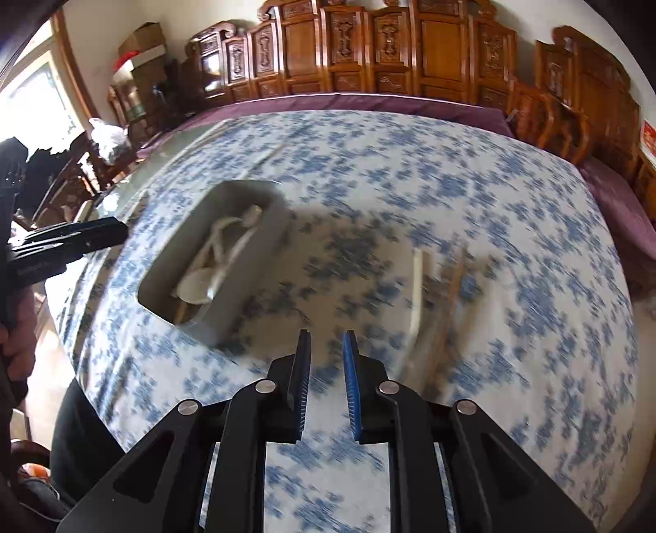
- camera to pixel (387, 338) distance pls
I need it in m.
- 0.223m
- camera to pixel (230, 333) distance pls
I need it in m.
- 0.248m
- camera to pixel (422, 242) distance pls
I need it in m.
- 0.278m
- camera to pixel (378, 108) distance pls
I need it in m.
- 0.800m
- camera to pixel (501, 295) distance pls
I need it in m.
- 0.224m
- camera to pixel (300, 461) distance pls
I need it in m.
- 0.171m
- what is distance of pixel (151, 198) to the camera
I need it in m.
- 0.467m
